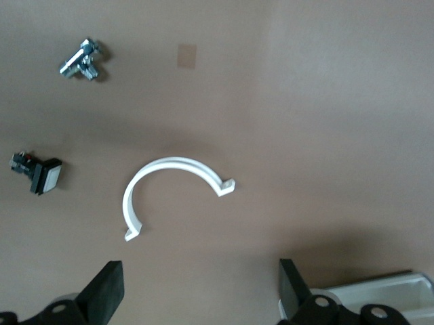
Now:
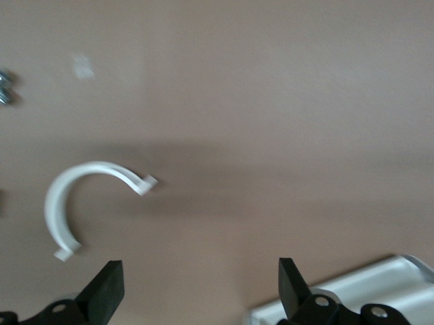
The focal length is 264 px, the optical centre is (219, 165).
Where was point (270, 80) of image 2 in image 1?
[373, 113]
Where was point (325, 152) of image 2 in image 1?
[393, 185]
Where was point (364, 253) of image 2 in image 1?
[389, 265]
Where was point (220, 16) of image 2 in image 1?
[350, 39]
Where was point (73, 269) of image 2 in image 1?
[132, 246]
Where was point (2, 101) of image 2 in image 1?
[91, 75]
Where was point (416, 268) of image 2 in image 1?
[429, 285]
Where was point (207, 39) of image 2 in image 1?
[329, 59]
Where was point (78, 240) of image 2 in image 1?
[141, 221]
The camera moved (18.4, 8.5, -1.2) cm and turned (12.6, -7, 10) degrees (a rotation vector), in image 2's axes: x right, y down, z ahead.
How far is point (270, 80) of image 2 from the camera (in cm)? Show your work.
Same point in image 1: (373, 113)
Lens distortion: small
With the camera's turn undone = (373, 113) rotated by (-12.6, 7, -10) degrees = (407, 140)
Disparity in x = 407 - 270 = 137 px
Pixels from centre = 407 - 219 = 188 px
Depth = (focal length * move right - pixels from centre * move ahead) / disparity = (264 * 18.4 - 188 * (-1.2)) / 137 = (4857.6 - (-225.6)) / 137 = 5083.2 / 137 = 37.1 cm
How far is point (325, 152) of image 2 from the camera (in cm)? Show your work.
Same point in image 1: (393, 185)
Lens distortion: small
With the camera's turn undone = (393, 185) rotated by (-12.6, 7, -10) degrees = (456, 212)
Disparity in x = 456 - 325 = 131 px
Pixels from centre = 456 - 219 = 237 px
Depth = (focal length * move right - pixels from centre * move ahead) / disparity = (264 * 18.4 - 237 * (-1.2)) / 131 = (4857.6 - (-284.4)) / 131 = 5142 / 131 = 39.3 cm
